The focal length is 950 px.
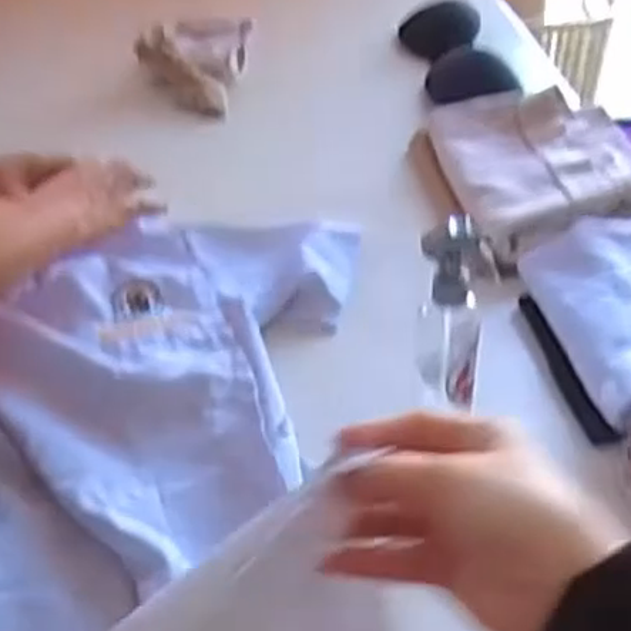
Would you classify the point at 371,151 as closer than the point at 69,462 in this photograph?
No

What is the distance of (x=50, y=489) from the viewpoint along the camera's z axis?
74.3cm

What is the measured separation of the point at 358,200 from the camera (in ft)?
4.062

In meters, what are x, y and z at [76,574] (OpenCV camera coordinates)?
(-0.178, 0.193, 0.694)

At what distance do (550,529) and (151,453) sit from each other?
20.33 inches

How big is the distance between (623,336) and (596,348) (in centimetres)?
2.6

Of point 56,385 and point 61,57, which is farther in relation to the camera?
point 61,57

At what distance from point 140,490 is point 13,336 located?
203 millimetres

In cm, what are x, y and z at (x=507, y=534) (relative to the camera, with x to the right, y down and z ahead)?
(6.6, 7.5, 32.0)

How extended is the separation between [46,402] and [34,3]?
1.203 m

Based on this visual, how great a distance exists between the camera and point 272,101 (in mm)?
1251

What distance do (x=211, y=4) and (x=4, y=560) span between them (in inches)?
54.92

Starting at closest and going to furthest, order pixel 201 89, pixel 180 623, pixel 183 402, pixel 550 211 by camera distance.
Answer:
pixel 180 623
pixel 183 402
pixel 550 211
pixel 201 89

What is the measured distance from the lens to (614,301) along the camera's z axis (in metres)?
0.825

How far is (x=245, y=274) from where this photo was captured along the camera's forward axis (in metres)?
0.977

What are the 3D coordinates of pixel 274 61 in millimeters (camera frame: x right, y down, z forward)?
(-56, -338, 1286)

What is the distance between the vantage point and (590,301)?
0.834 m

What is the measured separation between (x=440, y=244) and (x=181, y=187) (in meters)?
0.600

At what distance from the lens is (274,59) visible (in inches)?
50.86

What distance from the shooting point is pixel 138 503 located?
29.68 inches

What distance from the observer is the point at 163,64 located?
1.233 m

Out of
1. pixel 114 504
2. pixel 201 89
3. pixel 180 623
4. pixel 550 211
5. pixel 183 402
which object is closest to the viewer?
pixel 180 623

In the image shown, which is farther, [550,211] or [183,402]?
[550,211]
